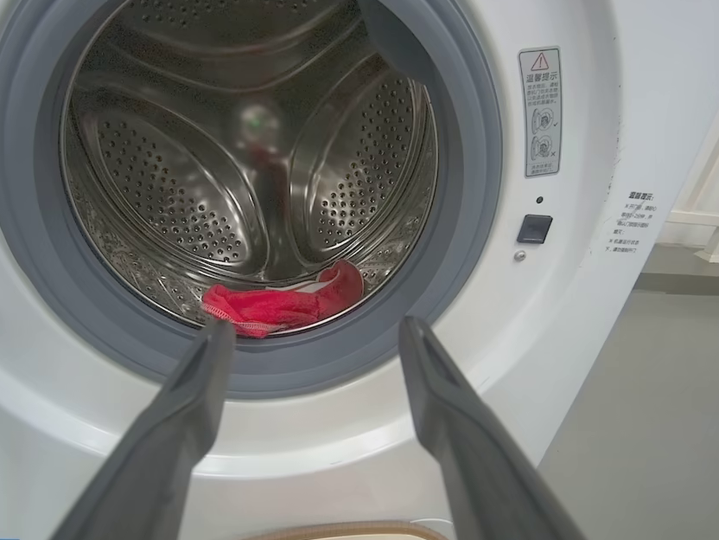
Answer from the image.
Q: What's the z-distance of pixel <241, 30> from the camera?
A: ~52.9 centimeters
Q: I'm trying to figure out if pixel <672, 337> or pixel <530, 296> is closer to the camera. Which?
A: pixel <530, 296>
Q: Out of pixel <187, 239> and pixel <533, 66>, which one is the farther away?
A: pixel <187, 239>
